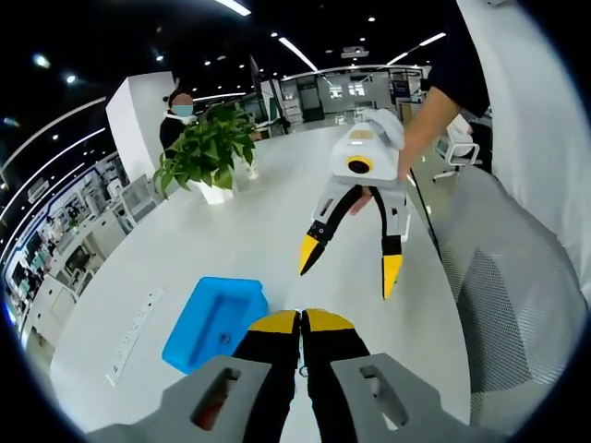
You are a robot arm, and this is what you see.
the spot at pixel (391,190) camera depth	21 centimetres
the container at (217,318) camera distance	28 centimetres
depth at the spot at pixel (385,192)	21 centimetres
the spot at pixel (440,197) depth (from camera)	159 centimetres
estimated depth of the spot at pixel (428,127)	22 centimetres
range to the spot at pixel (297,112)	526 centimetres
